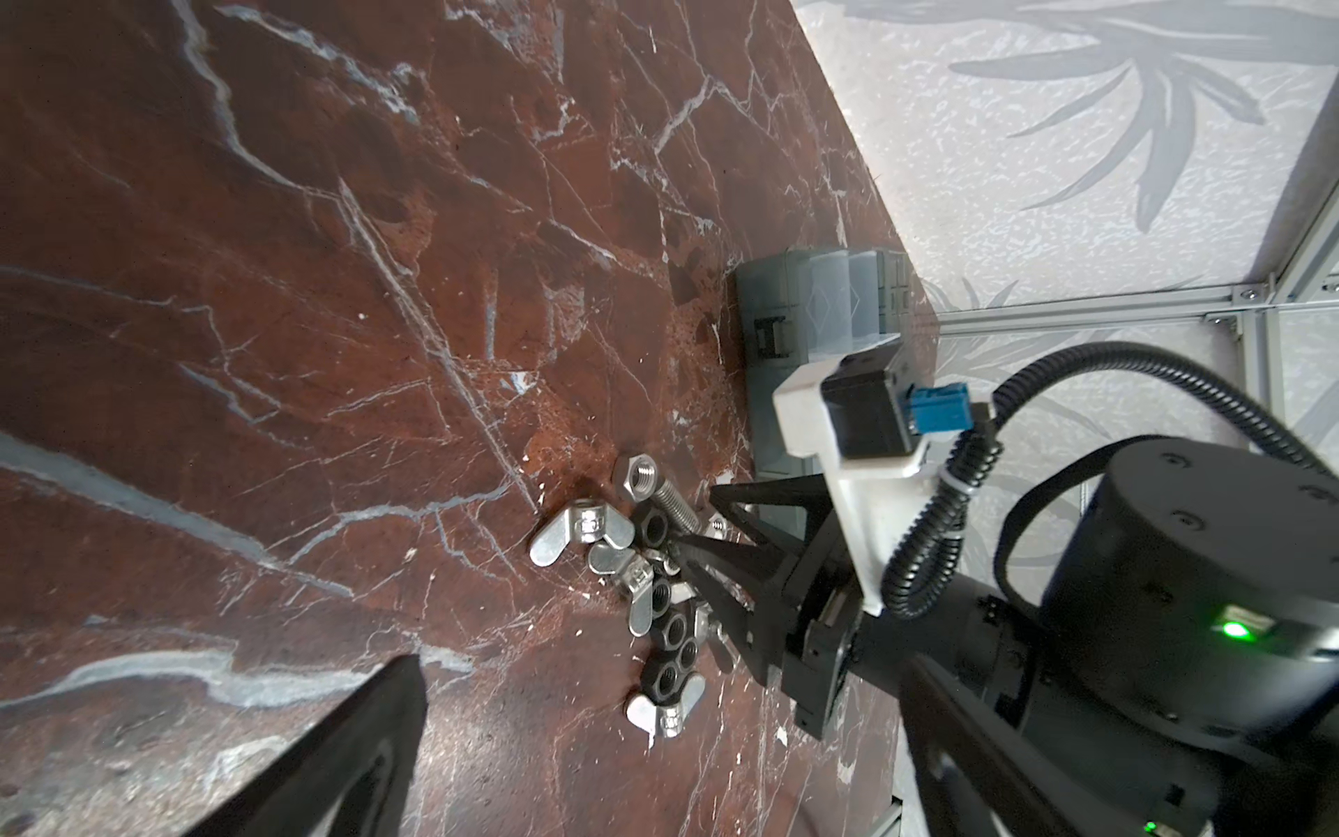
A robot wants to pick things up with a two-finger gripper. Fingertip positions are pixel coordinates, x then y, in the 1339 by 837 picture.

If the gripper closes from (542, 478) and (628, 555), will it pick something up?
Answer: No

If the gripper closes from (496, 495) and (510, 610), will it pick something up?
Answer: No

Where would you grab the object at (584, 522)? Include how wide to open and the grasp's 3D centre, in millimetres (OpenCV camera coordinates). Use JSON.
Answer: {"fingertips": [[576, 476], [577, 562]], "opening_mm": 41, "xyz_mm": [-45, 48, 234]}

